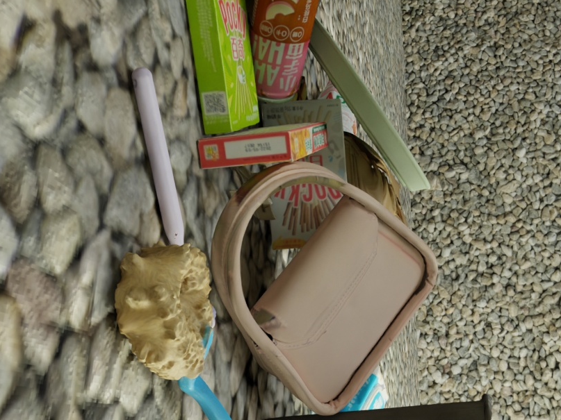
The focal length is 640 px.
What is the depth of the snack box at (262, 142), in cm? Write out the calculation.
Edge pixels: (198, 153), (327, 138)
Real size ≈ 11.6 cm
Size in the image = √((327 - 198)² + (153 - 138)²) = 130 px
Distance = focal length × real size / size in the image = 640 × 11.6 / 130 = 57.1 cm
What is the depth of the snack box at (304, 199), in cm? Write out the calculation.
Edge pixels: (290, 101), (301, 247)
Real size ≈ 15.6 cm
Size in the image = √((301 - 290)² + (247 - 101)²) = 146 px
Distance = focal length × real size / size in the image = 640 × 15.6 / 146 = 68.4 cm
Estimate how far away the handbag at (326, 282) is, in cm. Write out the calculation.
Edge pixels: (225, 205), (392, 343)
Real size ≈ 19.5 cm
Size in the image = √((392 - 225)² + (343 - 205)²) = 217 px
Distance = focal length × real size / size in the image = 640 × 19.5 / 217 = 57.5 cm
